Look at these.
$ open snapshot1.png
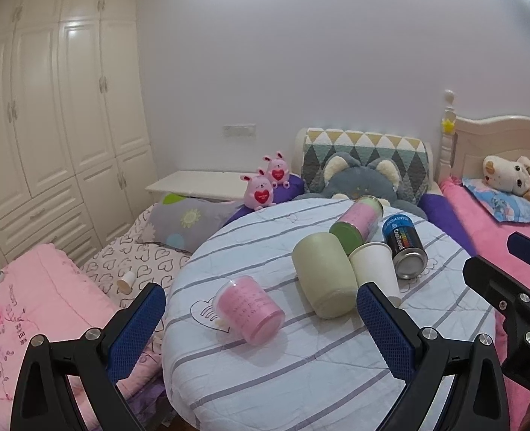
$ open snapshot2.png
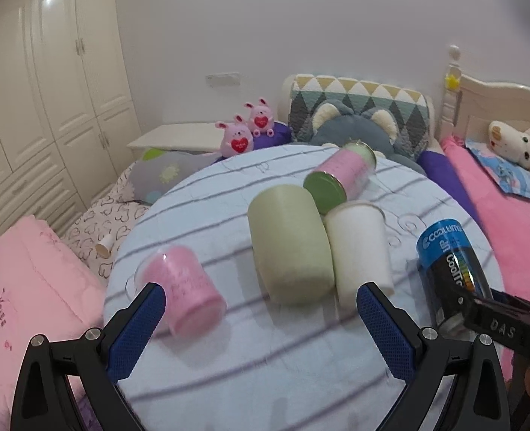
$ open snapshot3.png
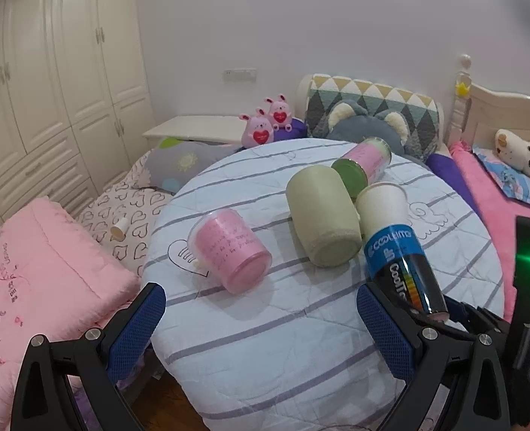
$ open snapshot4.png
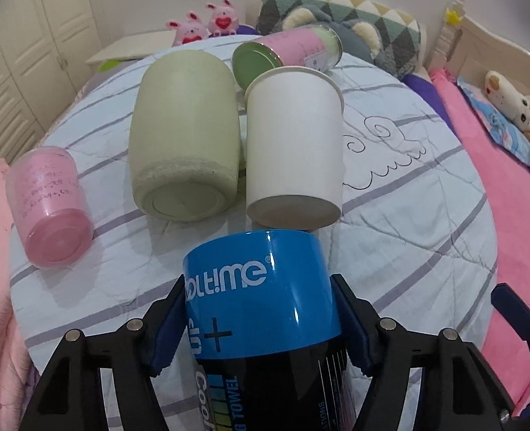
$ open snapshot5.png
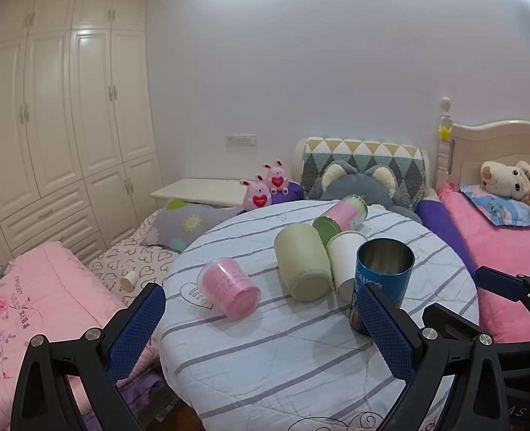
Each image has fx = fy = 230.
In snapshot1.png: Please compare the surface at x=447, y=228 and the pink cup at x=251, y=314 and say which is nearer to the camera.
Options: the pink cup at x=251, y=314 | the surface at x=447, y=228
the pink cup at x=251, y=314
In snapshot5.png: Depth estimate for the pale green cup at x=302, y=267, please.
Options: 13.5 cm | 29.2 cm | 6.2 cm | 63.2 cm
29.2 cm
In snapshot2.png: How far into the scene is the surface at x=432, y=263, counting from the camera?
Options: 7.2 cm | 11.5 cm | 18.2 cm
18.2 cm
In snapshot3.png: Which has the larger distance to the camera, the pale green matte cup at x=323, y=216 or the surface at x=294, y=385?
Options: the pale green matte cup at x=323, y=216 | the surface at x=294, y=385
the pale green matte cup at x=323, y=216
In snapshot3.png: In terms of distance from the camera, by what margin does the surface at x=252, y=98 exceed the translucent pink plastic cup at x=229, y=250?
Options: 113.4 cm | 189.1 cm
113.4 cm
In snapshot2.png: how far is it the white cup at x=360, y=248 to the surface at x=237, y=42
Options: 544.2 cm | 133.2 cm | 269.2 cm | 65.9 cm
133.2 cm
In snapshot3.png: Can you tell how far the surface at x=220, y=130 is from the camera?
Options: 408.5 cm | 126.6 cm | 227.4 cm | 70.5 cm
126.6 cm
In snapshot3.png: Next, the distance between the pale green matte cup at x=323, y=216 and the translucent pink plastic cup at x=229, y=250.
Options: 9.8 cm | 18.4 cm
9.8 cm
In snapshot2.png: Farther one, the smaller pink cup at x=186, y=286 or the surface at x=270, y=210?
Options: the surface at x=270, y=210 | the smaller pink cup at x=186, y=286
the surface at x=270, y=210
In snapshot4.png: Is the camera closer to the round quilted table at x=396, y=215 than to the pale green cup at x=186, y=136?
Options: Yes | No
No
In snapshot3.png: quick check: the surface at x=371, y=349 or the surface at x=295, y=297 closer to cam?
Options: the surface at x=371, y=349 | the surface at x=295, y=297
the surface at x=371, y=349
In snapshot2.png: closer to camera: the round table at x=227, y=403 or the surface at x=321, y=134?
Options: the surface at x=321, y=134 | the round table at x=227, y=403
the round table at x=227, y=403
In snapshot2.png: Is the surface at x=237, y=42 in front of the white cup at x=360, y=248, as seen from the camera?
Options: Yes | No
No
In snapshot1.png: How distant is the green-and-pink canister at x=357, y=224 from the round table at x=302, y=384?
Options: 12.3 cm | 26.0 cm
26.0 cm
